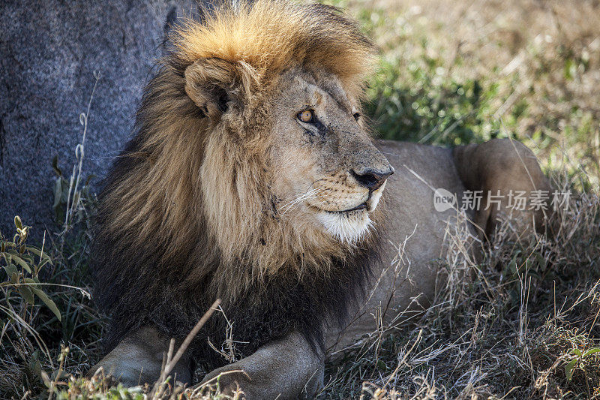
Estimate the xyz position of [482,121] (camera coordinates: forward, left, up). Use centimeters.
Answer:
(1225, -177, 76)

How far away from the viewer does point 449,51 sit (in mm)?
14695

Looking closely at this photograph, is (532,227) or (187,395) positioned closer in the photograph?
(187,395)

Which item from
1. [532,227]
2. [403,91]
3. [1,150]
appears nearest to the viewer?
[1,150]

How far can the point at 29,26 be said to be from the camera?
23.2 ft

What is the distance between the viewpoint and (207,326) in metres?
5.77

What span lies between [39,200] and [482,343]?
2.78 m

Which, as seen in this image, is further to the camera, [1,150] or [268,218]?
[1,150]

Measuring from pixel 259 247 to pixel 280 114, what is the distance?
0.58m

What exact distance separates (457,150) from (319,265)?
402cm

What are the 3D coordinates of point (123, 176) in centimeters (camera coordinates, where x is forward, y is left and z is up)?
(594, 83, 11)

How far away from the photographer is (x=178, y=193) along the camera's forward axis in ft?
18.3

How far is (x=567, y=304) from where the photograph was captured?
25.4ft

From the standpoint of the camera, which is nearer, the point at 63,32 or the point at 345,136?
the point at 345,136

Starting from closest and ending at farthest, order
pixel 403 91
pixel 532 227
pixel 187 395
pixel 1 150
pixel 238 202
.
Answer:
pixel 187 395, pixel 238 202, pixel 1 150, pixel 532 227, pixel 403 91

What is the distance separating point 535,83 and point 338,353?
26.9ft

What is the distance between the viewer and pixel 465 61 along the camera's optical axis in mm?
14602

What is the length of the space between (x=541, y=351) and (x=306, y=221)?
1.57 metres

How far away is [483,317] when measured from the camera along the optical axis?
745 cm

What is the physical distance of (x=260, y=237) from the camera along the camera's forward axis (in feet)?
17.9

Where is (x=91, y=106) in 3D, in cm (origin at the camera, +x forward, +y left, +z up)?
(778, 129, 58)

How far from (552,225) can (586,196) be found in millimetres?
358

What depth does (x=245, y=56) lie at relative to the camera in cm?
547
